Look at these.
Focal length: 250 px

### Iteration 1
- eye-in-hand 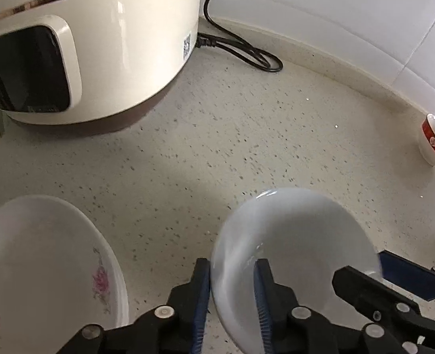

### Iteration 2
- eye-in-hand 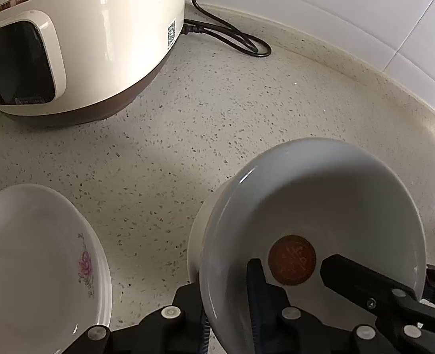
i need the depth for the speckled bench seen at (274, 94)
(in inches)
11.3

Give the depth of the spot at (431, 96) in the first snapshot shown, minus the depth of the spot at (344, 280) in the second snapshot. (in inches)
7.8

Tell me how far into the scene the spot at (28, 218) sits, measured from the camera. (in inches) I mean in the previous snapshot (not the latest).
5.8

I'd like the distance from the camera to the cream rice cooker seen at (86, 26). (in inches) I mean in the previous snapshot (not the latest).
4.8

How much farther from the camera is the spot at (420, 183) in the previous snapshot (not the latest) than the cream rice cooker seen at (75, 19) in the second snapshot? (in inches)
6.0

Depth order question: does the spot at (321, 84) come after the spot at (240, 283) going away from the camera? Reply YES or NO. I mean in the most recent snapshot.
YES

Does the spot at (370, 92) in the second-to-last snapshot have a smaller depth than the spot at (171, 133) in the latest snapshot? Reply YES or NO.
NO

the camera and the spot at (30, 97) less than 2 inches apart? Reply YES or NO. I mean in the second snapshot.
NO

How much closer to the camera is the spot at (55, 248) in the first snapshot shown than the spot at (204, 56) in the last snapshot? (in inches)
5.8

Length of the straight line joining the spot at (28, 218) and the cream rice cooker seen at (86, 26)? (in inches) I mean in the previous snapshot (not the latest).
5.7

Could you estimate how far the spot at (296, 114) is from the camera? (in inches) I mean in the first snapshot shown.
11.3

